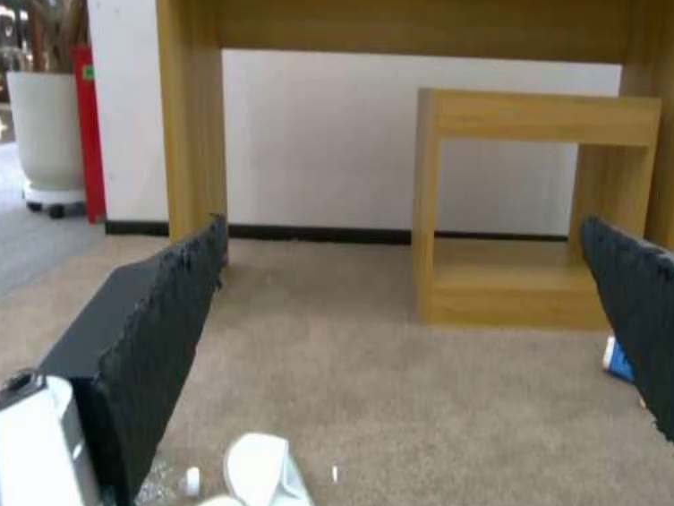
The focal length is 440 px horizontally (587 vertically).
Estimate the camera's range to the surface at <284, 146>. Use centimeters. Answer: 166.6cm
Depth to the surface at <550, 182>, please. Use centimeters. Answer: 159.1cm
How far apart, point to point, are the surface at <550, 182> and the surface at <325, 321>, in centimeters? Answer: 102.6cm
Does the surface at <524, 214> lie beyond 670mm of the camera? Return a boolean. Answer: true
